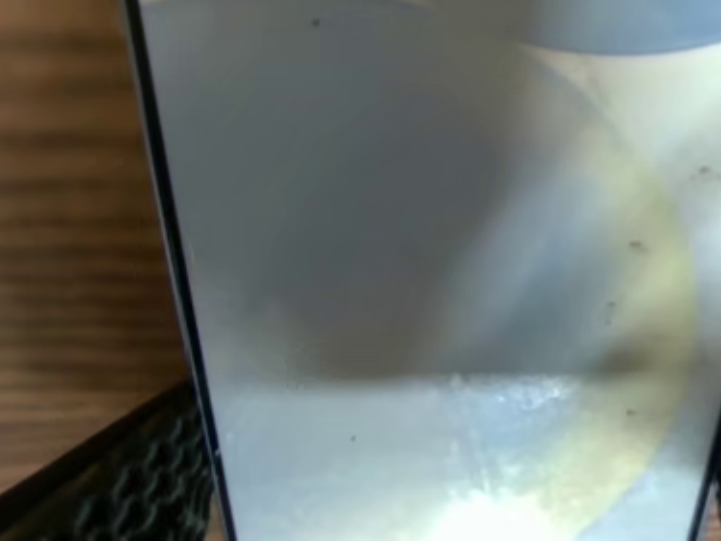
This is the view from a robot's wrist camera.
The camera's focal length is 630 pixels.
need to line up on the phone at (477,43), how much each way
Roughly is fine. Don't use digits.
Answer:
right: zero centimetres, up: six centimetres
